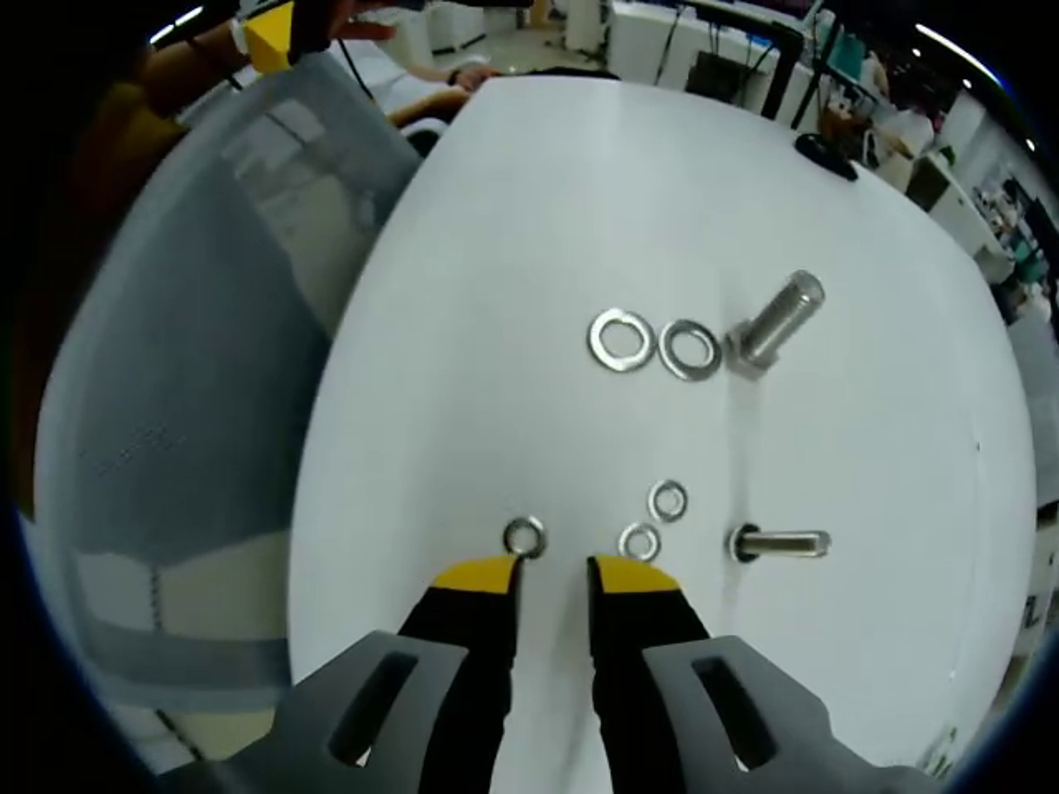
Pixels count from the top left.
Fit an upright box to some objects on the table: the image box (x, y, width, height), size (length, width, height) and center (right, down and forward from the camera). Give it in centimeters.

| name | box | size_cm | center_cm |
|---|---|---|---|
| silver metal bolt | [728, 524, 103, 38] | [1.6, 1.3, 6.0] | [9.5, 5.8, 10.4] |
| silver metal bolt | [728, 271, 98, 106] | [2.7, 1.9, 6.6] | [11.3, -3.4, 13.5] |

